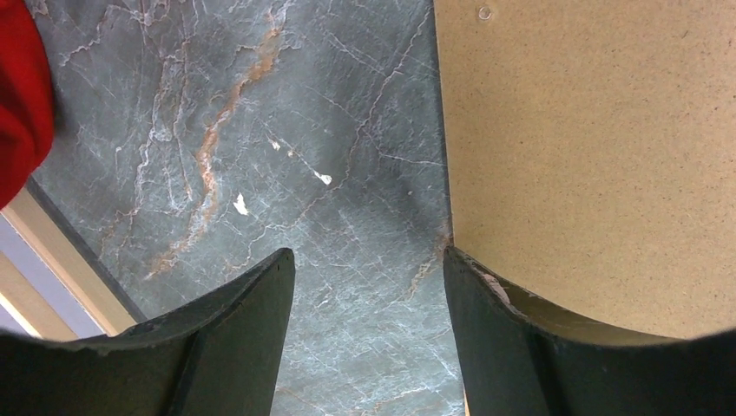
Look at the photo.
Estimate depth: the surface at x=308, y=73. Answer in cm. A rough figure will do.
It's roughly 14 centimetres from the lens.

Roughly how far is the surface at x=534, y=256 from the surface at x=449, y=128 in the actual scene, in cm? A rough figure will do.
Close to 6 centimetres.

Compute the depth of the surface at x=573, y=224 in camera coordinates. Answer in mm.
About 130 millimetres from the camera.

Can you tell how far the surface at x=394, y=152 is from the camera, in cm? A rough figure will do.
Somewhere near 14 centimetres.

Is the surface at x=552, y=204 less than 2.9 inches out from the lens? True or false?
False

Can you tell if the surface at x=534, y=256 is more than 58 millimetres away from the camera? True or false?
True

